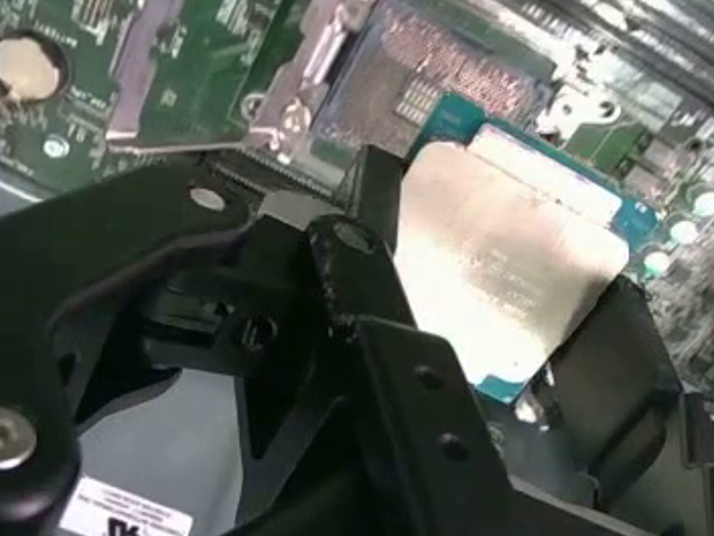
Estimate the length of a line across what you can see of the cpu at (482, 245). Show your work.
Real size ≈ 4.1 cm
Opposite edges: (399, 193), (586, 311)
Size in pixels = √((586 − 399)² + (311 − 193)²) = 221 px
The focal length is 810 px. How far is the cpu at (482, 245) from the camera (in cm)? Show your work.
Depth = focal length × real size ÷ size in pixels = 810 × 4.1 ÷ 221 = 15.0 cm
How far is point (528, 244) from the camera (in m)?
0.141
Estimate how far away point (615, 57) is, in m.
0.240
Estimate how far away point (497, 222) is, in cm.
13.9
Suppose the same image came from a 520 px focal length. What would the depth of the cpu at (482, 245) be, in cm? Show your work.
Depth = focal length × real size ÷ size in pixels = 520 × 4.1 ÷ 221 = 9.6 cm
